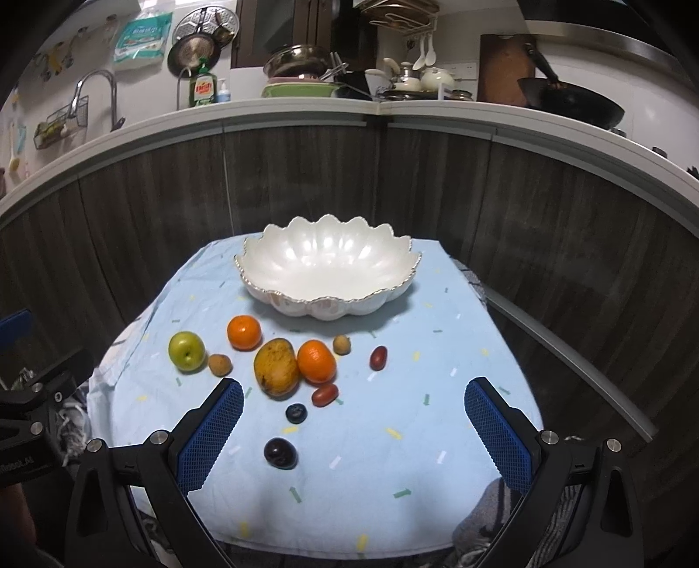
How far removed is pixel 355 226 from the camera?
0.512 meters

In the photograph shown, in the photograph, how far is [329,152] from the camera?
2.143 feet

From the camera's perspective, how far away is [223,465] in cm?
19.0

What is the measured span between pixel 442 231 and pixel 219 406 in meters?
0.628

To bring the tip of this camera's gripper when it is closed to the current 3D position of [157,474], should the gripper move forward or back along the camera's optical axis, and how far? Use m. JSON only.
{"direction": "back", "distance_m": 0.083}

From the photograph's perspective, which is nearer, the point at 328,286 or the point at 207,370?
the point at 207,370

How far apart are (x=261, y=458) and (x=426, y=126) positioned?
2.301ft

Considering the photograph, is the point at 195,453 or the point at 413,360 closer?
the point at 195,453

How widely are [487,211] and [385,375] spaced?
40.6 cm

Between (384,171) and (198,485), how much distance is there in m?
0.815

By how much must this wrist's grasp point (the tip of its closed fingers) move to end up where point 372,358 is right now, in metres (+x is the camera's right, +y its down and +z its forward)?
(0.020, 0.029, 0.173)

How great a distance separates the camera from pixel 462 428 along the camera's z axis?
23.2cm

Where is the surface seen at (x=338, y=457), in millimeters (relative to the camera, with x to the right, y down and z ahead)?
(-14, 139, 211)

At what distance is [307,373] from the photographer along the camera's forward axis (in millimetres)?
264

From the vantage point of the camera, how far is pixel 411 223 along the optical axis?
704 millimetres

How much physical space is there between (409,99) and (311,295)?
111.5 cm

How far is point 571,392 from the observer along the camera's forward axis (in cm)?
38.7

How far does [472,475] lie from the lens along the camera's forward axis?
187 millimetres

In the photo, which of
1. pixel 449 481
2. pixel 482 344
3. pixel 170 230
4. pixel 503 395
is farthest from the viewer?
pixel 170 230

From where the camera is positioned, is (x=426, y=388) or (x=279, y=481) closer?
(x=279, y=481)

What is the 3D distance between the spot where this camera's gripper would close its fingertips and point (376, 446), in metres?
0.135

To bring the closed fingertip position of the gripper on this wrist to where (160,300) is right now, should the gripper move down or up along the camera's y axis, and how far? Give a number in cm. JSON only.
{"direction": "up", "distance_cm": 3.6}

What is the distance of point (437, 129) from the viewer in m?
0.510

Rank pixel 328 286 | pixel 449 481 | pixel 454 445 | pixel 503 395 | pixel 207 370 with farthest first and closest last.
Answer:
1. pixel 328 286
2. pixel 207 370
3. pixel 503 395
4. pixel 454 445
5. pixel 449 481

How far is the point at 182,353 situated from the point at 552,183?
1.973 feet

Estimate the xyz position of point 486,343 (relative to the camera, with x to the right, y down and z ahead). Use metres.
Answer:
(0.179, 0.058, 0.328)

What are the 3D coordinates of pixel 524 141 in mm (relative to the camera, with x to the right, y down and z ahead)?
(308, -288, 351)
